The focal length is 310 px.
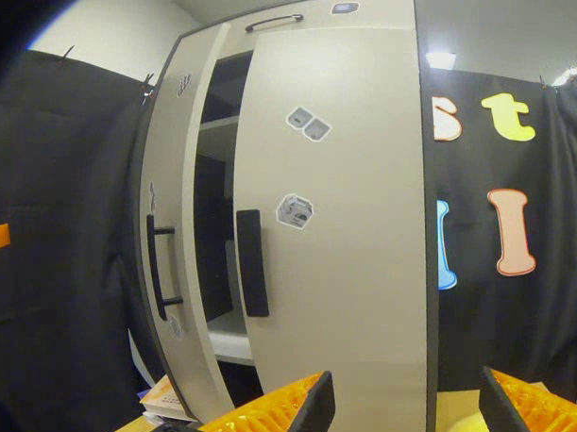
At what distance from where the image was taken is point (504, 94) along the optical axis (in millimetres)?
908

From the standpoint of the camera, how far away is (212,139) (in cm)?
58.6

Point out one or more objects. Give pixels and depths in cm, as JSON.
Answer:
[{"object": "cabinet", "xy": [291, 224], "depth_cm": 36.9}]

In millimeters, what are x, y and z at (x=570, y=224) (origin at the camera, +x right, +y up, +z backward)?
(941, -2, -693)

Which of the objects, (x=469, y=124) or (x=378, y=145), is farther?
(x=469, y=124)

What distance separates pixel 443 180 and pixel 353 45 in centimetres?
64.2

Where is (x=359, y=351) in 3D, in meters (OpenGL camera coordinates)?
(0.084, -0.206, -0.361)

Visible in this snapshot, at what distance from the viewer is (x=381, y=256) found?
35.4 centimetres

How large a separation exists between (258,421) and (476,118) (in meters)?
1.170

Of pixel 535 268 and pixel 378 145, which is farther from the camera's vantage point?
pixel 535 268

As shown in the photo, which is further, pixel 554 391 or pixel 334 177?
pixel 554 391

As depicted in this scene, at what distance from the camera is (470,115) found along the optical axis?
91.0cm

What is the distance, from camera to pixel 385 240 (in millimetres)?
353

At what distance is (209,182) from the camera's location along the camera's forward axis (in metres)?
0.733

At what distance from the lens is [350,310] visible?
1.184 ft

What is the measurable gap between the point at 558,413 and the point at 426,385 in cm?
37.4

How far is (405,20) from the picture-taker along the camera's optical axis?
0.373 m

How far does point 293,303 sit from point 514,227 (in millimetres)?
792
